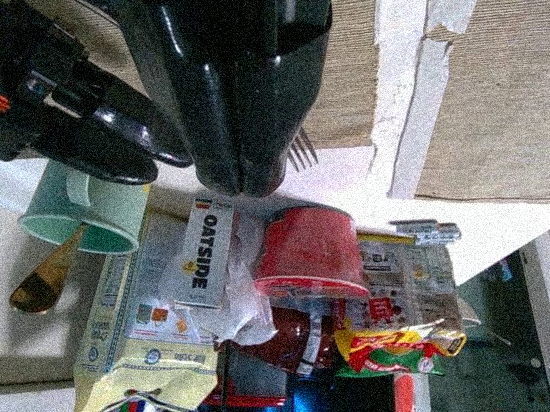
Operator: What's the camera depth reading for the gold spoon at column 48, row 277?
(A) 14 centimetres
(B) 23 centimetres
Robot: (B) 23 centimetres
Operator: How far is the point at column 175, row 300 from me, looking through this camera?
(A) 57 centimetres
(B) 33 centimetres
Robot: (B) 33 centimetres
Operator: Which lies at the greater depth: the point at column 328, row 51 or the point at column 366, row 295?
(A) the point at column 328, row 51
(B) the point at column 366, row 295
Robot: (B) the point at column 366, row 295
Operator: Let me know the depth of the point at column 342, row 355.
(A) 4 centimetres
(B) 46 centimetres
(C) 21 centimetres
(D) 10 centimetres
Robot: (B) 46 centimetres
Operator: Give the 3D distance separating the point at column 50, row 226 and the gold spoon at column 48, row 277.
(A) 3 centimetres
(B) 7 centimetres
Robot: (B) 7 centimetres
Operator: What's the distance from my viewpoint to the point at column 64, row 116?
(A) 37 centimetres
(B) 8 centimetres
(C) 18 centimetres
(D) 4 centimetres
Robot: (C) 18 centimetres
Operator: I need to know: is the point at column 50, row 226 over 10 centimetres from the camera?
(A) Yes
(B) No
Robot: (A) Yes
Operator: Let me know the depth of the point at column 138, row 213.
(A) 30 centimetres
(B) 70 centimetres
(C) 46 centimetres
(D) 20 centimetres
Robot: (A) 30 centimetres
